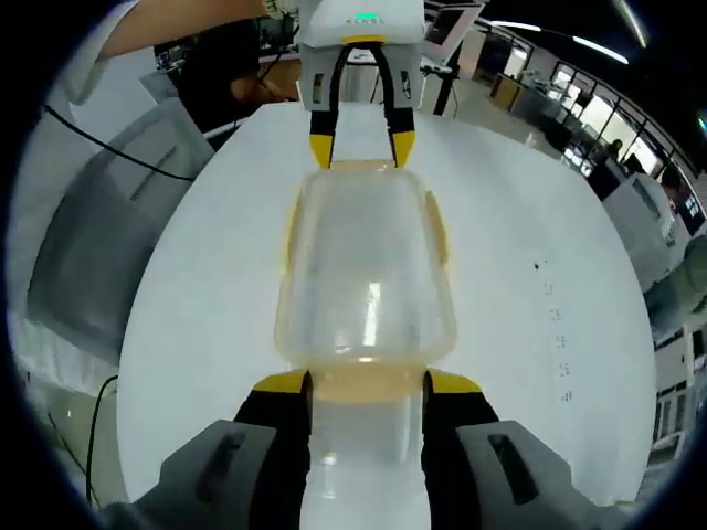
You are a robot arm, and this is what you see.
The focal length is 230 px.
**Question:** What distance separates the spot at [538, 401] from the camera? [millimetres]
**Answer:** 194

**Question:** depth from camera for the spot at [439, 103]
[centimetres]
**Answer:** 66.1

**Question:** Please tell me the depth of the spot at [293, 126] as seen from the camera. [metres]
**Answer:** 0.435

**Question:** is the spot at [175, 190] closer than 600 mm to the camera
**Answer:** yes

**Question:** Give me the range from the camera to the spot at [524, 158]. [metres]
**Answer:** 0.503

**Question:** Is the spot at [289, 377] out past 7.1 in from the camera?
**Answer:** no

